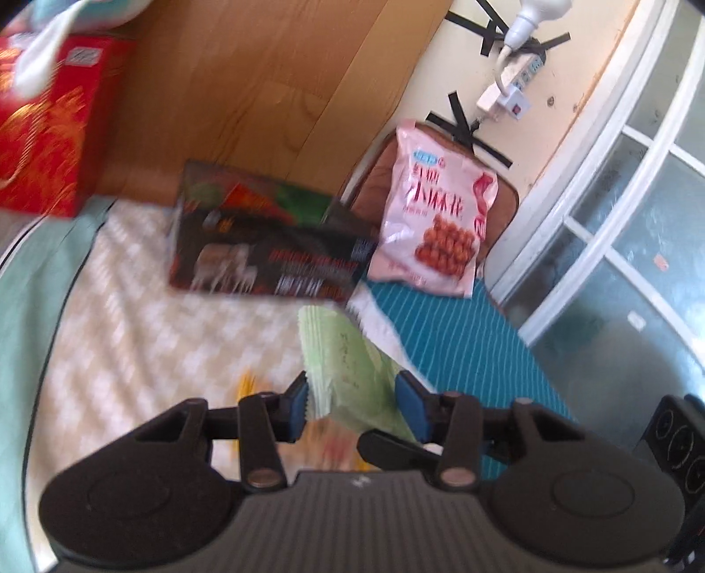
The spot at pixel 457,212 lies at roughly 449 millimeters from the camera.
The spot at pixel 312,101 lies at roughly 356 millimeters from the camera.
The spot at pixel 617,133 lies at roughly 471 millimeters from the camera.
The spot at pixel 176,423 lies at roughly 79 millimeters from the camera.
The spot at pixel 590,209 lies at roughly 555 millimeters from the camera.
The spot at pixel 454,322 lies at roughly 442 millimeters from the camera.
